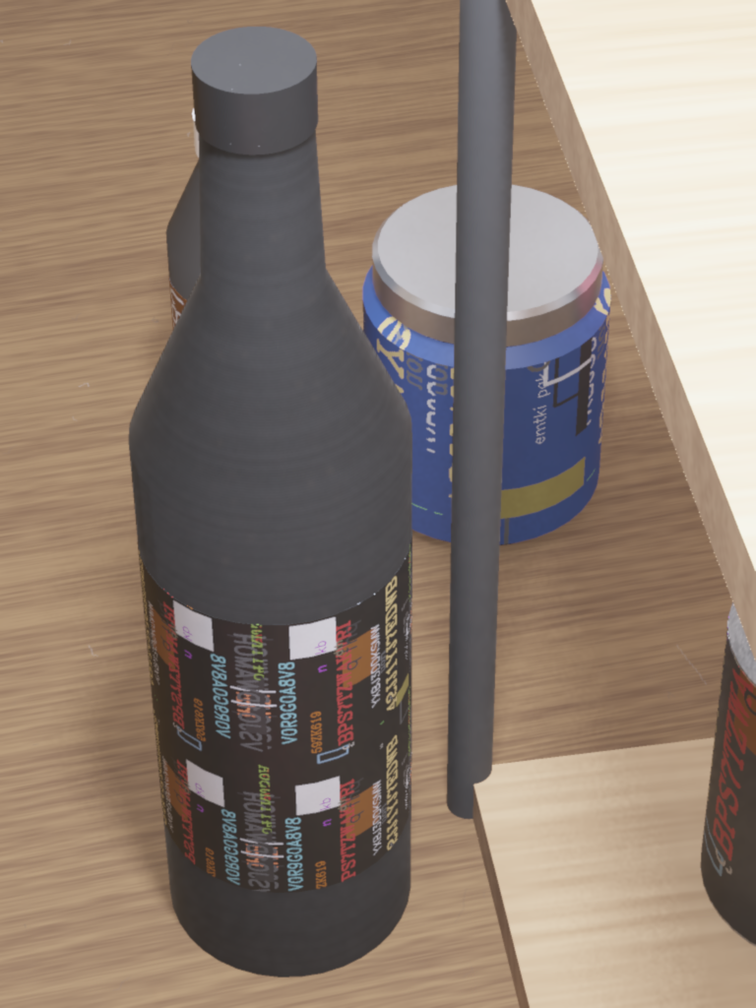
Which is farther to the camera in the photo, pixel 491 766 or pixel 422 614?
pixel 422 614

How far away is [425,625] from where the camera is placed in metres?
0.90

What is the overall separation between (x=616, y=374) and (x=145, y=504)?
1.176 feet

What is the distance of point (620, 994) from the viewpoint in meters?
0.76

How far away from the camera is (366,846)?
2.498 feet

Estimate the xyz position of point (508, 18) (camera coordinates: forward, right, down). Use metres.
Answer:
(0.640, 0.032, -0.120)

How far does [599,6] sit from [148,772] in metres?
0.36

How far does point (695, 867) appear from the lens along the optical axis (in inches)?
31.41

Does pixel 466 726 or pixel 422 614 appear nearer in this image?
pixel 466 726

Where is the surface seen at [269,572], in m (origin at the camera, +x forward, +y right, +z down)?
(0.676, -0.028, 0.018)

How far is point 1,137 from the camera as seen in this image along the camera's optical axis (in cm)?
113.1

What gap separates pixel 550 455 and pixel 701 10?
1.093ft

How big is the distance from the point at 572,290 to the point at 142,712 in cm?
20.3

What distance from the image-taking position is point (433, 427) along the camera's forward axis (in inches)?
35.14

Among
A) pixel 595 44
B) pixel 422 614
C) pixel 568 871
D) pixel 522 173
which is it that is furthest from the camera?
pixel 522 173

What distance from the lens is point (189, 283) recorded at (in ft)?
2.89

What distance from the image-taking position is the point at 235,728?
717 millimetres

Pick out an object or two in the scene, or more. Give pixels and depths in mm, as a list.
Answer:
- bottle (276,553): 671 mm
